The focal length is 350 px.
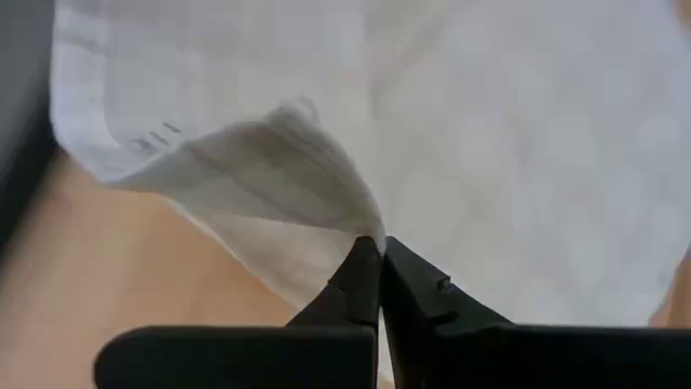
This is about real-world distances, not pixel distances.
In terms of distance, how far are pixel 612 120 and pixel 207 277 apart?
390mm

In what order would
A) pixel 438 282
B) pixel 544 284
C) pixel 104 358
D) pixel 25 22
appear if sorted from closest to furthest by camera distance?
pixel 104 358, pixel 438 282, pixel 25 22, pixel 544 284

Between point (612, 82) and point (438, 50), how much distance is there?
7.46 inches

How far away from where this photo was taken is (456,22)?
0.298 m

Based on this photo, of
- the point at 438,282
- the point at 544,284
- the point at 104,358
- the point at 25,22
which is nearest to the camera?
the point at 104,358

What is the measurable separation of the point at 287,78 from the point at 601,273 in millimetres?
330

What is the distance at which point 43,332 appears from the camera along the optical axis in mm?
220

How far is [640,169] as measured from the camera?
0.343 meters

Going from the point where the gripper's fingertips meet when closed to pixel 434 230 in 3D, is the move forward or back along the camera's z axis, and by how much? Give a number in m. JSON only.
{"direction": "forward", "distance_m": 0.172}

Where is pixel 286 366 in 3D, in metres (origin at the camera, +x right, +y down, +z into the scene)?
(-0.006, 0.018, 0.036)

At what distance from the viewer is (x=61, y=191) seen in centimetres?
22.7

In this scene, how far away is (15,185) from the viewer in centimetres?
20.9

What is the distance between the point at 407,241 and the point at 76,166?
0.238 m

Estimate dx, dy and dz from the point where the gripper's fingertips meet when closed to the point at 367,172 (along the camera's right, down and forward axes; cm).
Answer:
(0.5, -3.9, 16.1)

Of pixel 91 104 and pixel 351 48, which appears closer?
pixel 91 104

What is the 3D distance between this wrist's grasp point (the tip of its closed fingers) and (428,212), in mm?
180

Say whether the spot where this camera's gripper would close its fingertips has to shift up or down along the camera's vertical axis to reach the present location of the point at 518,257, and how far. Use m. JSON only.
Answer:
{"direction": "down", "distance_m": 0.033}

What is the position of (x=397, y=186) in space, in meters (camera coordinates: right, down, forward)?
(0.039, -0.009, 0.276)

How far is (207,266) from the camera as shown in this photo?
24.6 centimetres

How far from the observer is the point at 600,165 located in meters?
0.330

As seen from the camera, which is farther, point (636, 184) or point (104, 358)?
point (636, 184)

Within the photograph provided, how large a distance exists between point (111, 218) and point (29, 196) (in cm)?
4.6

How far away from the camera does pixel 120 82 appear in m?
0.229

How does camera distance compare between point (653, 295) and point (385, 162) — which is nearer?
point (385, 162)

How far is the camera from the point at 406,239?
275mm

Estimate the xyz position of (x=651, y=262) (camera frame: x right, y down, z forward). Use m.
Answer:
(0.297, 0.063, 0.339)

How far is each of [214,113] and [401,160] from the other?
142mm
